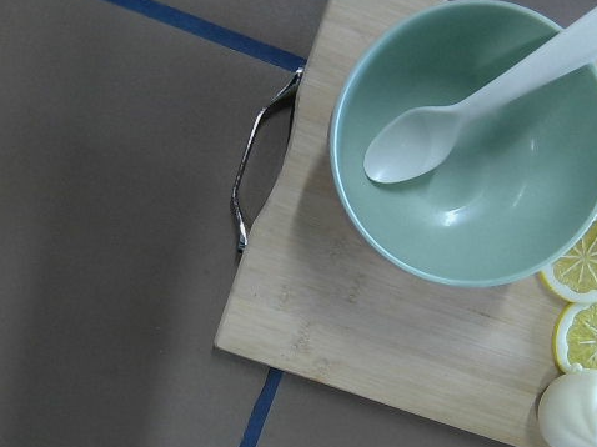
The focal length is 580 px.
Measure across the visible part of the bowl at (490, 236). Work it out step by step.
Physical size: about 13.4 cm
Edge pixels: (380, 40), (564, 249)
Size in pixels = sqrt((564 - 380)^2 + (249 - 40)^2) = 278 px
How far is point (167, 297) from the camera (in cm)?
35.4
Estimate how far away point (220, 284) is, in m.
0.355
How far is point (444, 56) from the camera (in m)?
0.298
